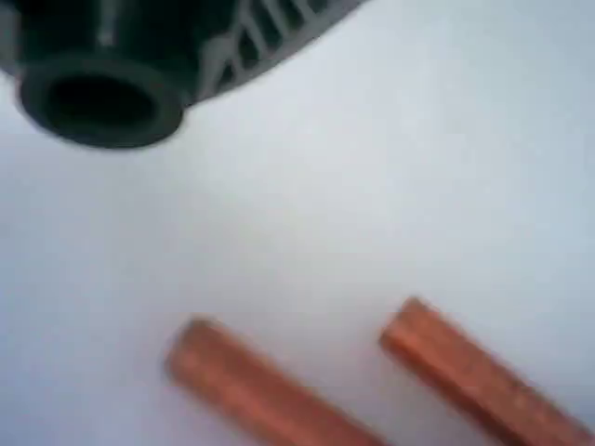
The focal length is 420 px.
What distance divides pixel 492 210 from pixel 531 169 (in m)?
0.019

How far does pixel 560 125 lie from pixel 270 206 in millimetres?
104

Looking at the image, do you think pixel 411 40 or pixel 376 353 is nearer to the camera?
pixel 411 40

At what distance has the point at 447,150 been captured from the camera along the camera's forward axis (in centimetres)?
14.8

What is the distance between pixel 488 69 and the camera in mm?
137

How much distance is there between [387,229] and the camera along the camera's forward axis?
0.161 meters

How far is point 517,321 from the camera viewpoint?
0.175 metres

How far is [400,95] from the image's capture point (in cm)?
14.1

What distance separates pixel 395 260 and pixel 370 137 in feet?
0.166

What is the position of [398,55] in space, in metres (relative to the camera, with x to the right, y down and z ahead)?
(0.034, -0.052, 0.137)

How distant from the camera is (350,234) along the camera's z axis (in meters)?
0.162

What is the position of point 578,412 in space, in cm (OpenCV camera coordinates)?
(13.3, 9.1, 19.4)

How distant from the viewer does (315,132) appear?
0.147 meters

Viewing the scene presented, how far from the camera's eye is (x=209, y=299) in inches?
6.97

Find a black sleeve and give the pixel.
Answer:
(98, 98)

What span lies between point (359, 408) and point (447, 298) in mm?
69
